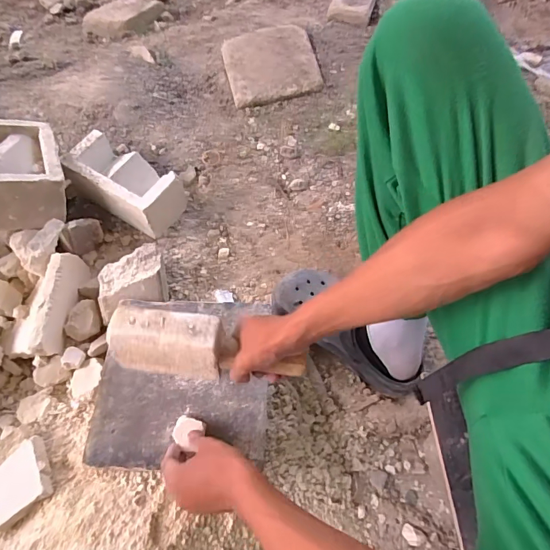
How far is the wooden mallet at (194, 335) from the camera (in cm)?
53.5
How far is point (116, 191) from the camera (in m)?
0.73
